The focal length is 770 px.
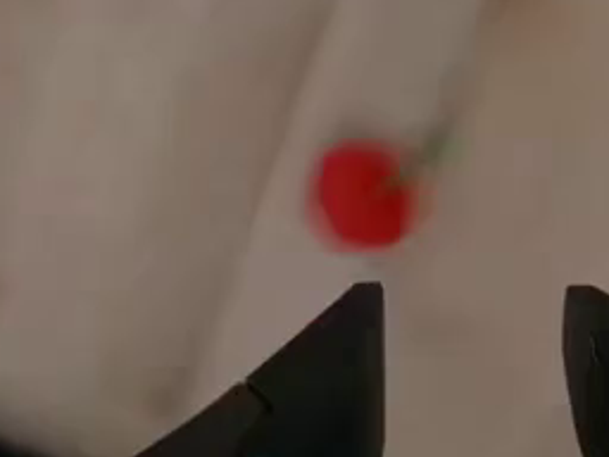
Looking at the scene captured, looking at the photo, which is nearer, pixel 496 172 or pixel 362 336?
pixel 362 336

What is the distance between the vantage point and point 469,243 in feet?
0.969

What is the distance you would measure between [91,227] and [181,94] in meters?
0.070

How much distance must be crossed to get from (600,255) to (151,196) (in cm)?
17.7

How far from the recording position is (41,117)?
310 mm

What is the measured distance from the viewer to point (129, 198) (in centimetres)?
31.6

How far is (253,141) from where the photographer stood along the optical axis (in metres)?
0.296

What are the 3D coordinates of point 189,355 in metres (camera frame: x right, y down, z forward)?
(-0.048, 0.054, 0.339)

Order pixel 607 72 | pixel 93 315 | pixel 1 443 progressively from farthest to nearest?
pixel 1 443 > pixel 93 315 > pixel 607 72

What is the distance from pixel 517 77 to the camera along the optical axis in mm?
267

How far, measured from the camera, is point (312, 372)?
7.9 centimetres

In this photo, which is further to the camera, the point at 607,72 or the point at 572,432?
the point at 572,432

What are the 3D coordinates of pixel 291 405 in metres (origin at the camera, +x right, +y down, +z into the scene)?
(-0.001, 0.016, 0.072)

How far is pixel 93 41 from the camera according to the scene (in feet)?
0.964

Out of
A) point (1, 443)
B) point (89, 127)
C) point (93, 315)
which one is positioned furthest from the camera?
point (1, 443)

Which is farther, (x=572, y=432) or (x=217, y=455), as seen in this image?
(x=572, y=432)

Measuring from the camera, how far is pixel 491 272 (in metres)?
0.298

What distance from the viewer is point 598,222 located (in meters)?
0.282

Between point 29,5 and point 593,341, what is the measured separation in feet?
0.863

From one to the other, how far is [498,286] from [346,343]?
0.227 m

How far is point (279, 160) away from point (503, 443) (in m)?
0.155

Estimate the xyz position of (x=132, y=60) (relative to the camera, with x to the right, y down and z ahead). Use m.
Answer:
(-0.063, -0.062, 0.294)

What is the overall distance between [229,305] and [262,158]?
0.066 m
